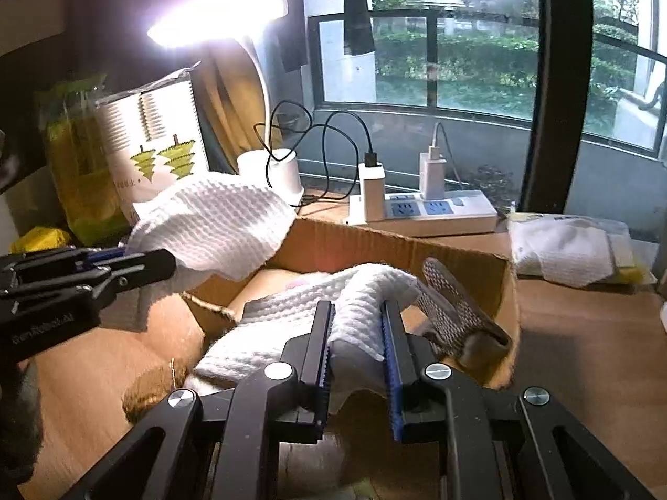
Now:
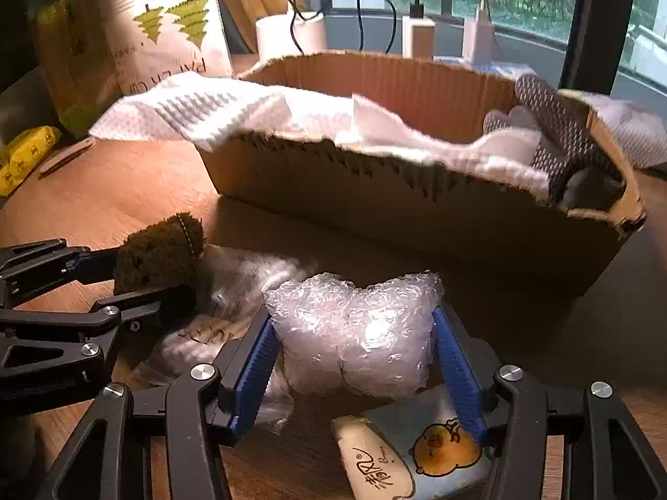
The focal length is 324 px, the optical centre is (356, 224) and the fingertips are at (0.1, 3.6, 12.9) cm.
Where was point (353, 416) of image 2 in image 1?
out of view
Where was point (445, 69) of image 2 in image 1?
[380, 236]
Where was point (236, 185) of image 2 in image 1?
[215, 331]
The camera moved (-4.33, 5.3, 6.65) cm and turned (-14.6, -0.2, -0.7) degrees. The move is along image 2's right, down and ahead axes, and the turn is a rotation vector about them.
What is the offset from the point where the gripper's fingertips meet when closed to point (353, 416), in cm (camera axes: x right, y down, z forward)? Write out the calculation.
Same point in image 1: out of view, so can't triangulate
Estimated depth: about 10.7 cm
Right of the camera: about -0.1 cm
Down from the camera: about 7.3 cm
Offset = (right, down, depth) - fingertips = (-0.1, 7.3, 10.7) - (0.1, 3.6, 12.9) = (-0.2, 3.7, -2.2) cm
Between the fingers? no
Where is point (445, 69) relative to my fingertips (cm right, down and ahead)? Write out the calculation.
Same point in image 1: (380, 236)
Lens distortion: too large to triangulate
Estimated depth: about 21.4 cm
Right of the camera: about 6.6 cm
Down from the camera: about -11.5 cm
Offset = (right, down, depth) - fingertips = (6.6, -11.5, 21.4) - (0.1, 3.6, 12.9) = (6.5, -15.1, 8.5) cm
Between the fingers? no
